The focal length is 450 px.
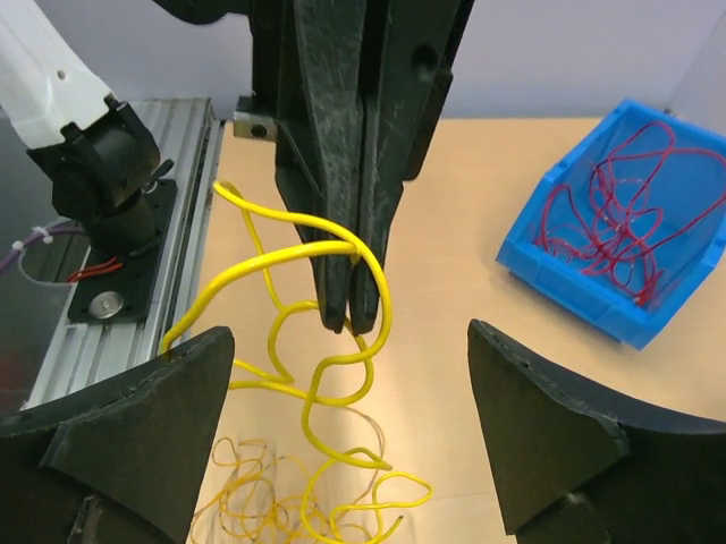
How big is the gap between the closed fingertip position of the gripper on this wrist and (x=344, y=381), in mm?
245

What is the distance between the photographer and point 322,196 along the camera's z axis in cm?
13.2

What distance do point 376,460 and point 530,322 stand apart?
0.661 feet

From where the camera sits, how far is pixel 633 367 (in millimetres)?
407

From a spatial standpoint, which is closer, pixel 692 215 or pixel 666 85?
pixel 692 215

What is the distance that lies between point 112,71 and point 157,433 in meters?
0.679

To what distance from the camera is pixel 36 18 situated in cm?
31.3

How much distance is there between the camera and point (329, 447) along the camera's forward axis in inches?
13.66

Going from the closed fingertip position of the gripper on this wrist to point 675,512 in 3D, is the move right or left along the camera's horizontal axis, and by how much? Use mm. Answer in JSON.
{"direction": "right", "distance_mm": 44}

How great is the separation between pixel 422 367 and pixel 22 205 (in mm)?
475

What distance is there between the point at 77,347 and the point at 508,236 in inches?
15.83

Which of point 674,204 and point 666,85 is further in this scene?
point 666,85

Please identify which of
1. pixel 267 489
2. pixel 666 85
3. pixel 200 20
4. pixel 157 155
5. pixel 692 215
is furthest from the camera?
pixel 666 85

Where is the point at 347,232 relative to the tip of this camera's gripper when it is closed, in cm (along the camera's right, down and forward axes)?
(0.0, -3.1, -2.2)

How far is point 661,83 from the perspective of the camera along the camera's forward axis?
0.706 metres

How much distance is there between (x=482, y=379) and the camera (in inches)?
5.23

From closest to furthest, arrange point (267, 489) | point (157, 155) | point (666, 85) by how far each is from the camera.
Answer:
point (267, 489), point (157, 155), point (666, 85)

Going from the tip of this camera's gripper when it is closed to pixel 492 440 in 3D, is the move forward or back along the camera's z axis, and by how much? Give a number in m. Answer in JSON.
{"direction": "back", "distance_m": 0.026}

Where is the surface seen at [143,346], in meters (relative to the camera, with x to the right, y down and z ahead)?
(-0.195, 0.062, 0.392)

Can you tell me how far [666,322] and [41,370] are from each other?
0.521 m

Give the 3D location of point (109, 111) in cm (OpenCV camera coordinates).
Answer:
(-20.7, -13.3, 36.0)

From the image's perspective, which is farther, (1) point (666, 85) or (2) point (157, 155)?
(1) point (666, 85)

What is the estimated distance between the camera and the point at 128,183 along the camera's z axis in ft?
1.243

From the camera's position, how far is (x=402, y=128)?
131mm

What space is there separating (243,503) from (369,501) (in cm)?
9.0

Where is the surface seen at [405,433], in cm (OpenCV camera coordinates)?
(3.2, 12.6, 35.7)

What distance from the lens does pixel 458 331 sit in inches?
16.62
